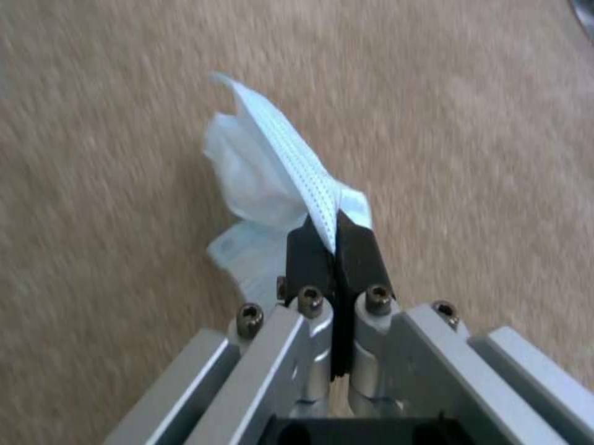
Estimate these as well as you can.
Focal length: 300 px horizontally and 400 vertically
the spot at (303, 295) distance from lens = 3.7 inches
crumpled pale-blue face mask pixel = (278, 180)
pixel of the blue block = no blue block in view
